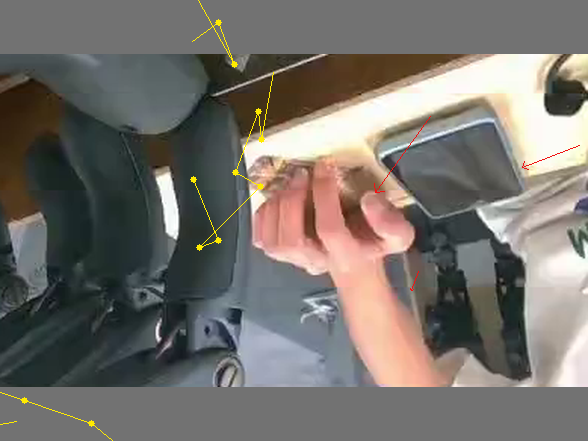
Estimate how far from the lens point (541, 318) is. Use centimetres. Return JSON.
{"result_cm": 82.1}
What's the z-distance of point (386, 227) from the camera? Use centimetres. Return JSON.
{"result_cm": 47.9}
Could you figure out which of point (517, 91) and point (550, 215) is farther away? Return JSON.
{"result": "point (550, 215)"}
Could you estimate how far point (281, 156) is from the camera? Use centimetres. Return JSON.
{"result_cm": 45.5}
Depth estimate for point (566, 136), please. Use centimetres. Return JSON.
{"result_cm": 49.5}
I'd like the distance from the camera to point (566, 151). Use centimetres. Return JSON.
{"result_cm": 52.0}
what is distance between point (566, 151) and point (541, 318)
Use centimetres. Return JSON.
{"result_cm": 35.6}
